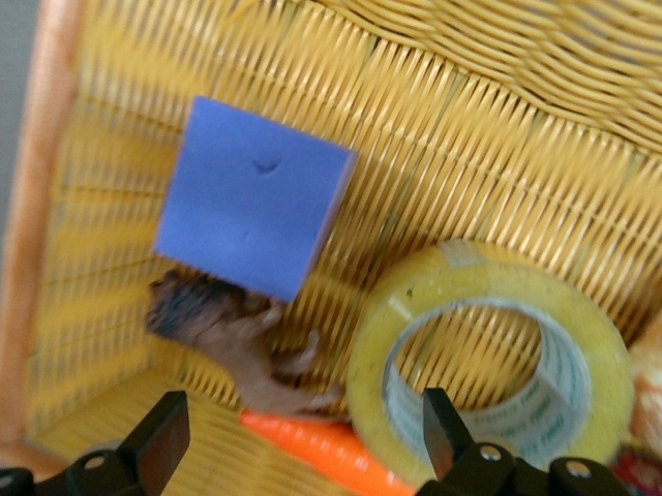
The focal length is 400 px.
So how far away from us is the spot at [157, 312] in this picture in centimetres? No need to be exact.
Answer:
20cm
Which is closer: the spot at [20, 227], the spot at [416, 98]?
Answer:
the spot at [20, 227]
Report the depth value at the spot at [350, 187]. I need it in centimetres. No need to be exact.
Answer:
20cm
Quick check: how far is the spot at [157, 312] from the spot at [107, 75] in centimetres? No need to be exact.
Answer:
11cm
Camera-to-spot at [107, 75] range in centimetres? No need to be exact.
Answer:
16cm
